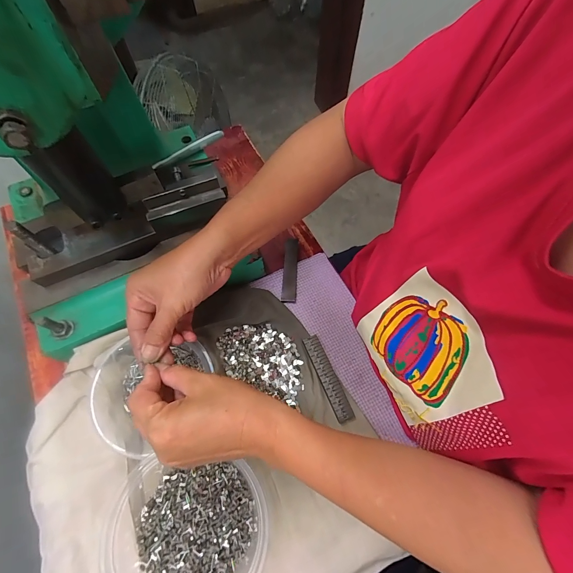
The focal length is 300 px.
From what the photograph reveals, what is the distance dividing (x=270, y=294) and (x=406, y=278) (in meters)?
0.174

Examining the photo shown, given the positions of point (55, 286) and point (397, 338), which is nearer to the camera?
point (397, 338)

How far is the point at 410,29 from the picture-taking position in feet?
4.427

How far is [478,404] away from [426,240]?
0.402 ft

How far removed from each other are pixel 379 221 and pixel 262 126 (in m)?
0.900

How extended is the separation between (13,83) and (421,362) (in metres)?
0.346

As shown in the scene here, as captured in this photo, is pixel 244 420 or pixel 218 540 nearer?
pixel 244 420

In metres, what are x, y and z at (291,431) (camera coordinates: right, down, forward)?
(0.004, 0.104, 0.212)

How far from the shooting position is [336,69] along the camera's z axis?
1354mm

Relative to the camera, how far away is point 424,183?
0.240 meters

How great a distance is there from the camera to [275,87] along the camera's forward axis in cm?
182.1

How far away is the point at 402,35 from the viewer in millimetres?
1347

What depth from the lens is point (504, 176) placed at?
0.616 ft

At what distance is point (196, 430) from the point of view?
20.3 centimetres

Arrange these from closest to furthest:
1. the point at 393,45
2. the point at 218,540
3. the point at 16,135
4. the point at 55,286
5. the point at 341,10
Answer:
the point at 16,135, the point at 218,540, the point at 55,286, the point at 341,10, the point at 393,45

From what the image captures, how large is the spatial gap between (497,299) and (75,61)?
1.044 ft

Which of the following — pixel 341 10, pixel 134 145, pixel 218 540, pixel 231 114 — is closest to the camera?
pixel 218 540

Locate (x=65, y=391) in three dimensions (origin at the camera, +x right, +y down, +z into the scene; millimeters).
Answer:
(-249, 118, 334)

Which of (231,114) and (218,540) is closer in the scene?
(218,540)

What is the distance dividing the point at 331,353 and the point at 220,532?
204 millimetres

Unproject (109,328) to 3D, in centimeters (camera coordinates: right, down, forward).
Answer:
(-19.7, 4.6, 33.0)

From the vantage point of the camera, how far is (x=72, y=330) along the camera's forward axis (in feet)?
1.064

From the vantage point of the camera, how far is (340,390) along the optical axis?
1.093 feet
